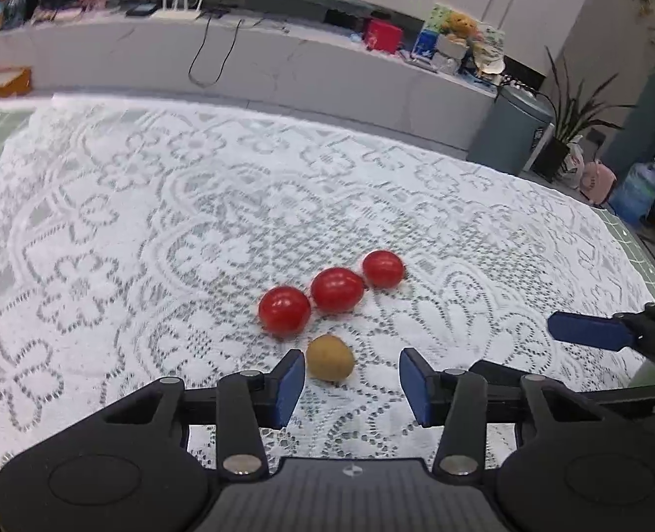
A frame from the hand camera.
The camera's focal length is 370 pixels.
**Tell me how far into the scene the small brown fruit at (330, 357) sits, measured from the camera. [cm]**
around 20.2 centimeters

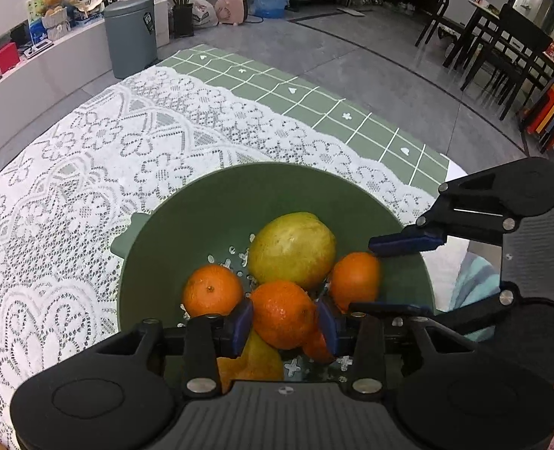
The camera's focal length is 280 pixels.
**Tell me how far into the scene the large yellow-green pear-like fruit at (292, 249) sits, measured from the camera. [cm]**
around 19.5 centimeters

